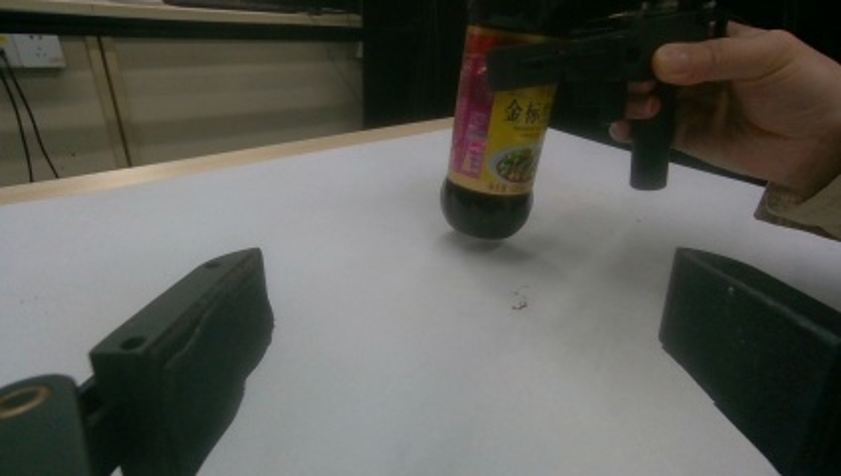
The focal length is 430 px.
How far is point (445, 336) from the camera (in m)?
0.238
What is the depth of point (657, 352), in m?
0.242
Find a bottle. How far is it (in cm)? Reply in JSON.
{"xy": [500, 123], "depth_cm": 26.1}
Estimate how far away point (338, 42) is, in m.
1.769
